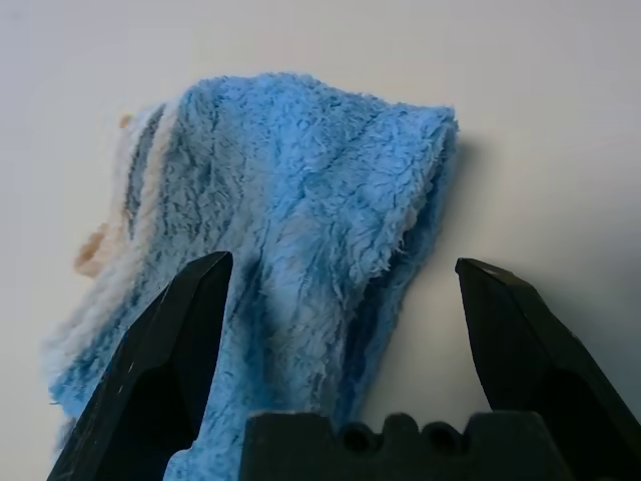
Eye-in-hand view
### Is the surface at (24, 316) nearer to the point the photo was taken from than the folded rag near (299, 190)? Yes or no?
No.

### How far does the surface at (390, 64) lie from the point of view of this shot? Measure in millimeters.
About 168 mm.

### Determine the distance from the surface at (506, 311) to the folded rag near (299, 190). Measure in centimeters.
About 7.1 cm.

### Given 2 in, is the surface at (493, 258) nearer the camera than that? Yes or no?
No.

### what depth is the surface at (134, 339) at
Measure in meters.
About 0.081 m.

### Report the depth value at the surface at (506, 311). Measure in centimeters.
About 9.4 cm.

